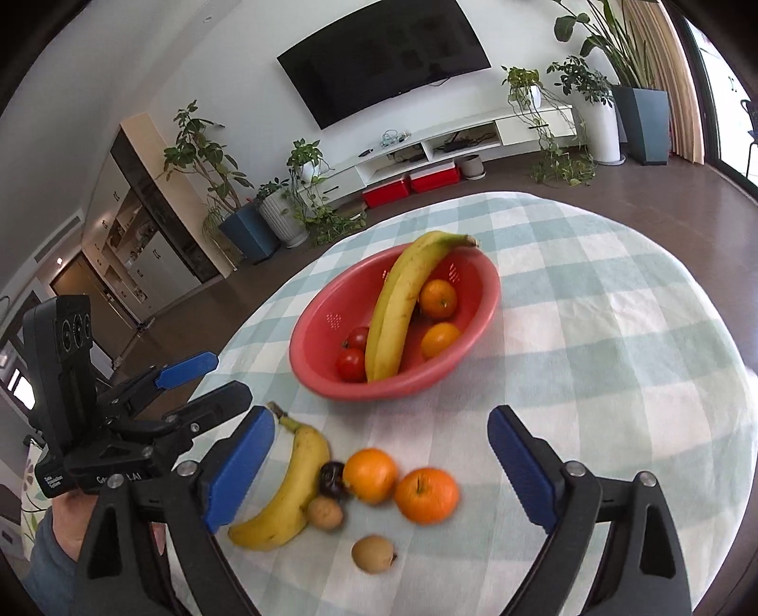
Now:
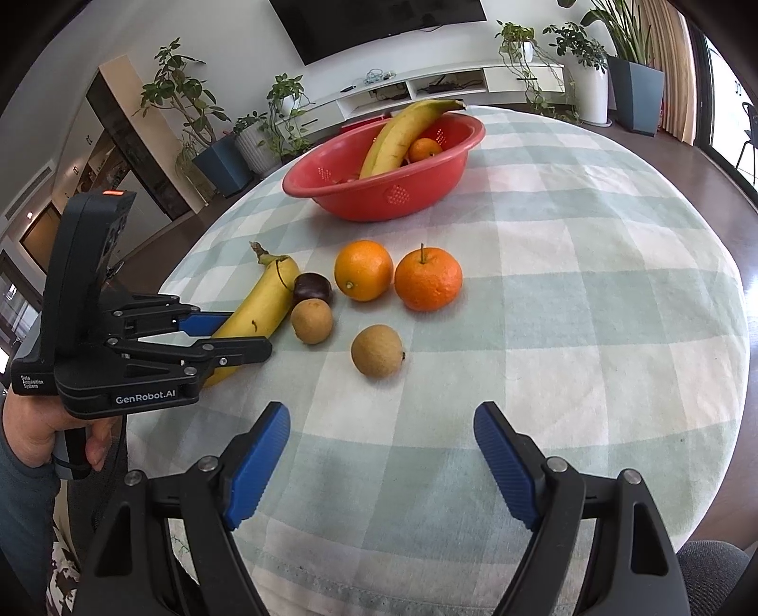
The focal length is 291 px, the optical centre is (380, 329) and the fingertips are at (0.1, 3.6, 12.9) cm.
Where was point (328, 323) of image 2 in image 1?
[338, 520]
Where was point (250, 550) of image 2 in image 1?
out of view
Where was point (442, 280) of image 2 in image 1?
[437, 503]
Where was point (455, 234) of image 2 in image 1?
[461, 427]
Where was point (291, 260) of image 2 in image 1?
[308, 429]
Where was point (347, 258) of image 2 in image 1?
[355, 469]
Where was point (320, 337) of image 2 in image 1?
[332, 529]
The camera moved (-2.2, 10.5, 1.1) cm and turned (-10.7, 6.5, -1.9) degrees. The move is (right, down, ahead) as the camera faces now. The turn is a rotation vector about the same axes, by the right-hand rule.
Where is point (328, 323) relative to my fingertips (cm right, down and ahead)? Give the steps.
In image 1: (338, 520)
Lens distortion: too large to triangulate
Estimated depth ≈ 17.9 cm
Right of the camera = (x - centre x) * depth / focal length = (328 - 380) * 17.9 / 291 = -3.2 cm
Down from the camera = (y - centre y) * depth / focal length = (323 - 329) * 17.9 / 291 = -0.4 cm
Offset = (right, down, depth) - fingertips = (-3.2, -0.4, 17.9) - (0.1, 3.6, 12.9) = (-3.3, -4.0, 5.0) cm
If I closed now, would that point be between the fingertips? no
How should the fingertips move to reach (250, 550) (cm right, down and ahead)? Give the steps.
In image 1: out of view, so can't triangulate
Estimated depth ≈ 11.2 cm
Right of the camera ≈ -7.1 cm
Down from the camera ≈ 12.1 cm
Offset = (right, down, depth) - fingertips = (-7.1, 12.1, 11.2) - (0.1, 3.6, 12.9) = (-7.2, 8.5, -1.7) cm
If I closed now, would that point be between the fingertips? no
